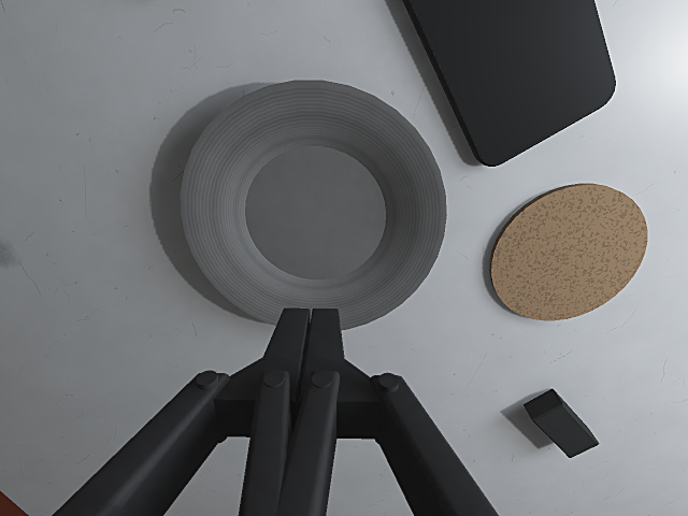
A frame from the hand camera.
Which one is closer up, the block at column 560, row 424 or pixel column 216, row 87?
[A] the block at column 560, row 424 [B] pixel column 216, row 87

B

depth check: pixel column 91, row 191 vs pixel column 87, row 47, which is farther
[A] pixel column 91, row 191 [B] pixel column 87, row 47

A

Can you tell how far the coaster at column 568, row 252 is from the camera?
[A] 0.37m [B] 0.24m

B

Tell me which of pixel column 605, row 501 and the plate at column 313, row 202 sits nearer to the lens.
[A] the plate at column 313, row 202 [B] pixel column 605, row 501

A

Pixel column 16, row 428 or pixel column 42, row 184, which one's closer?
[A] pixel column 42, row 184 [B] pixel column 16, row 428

A

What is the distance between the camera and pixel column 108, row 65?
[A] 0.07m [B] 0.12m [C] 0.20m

C

